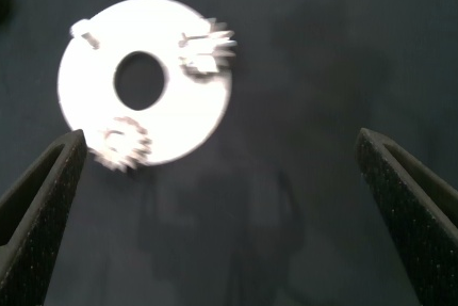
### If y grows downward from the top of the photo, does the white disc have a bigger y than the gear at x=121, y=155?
no

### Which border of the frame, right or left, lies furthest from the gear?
right

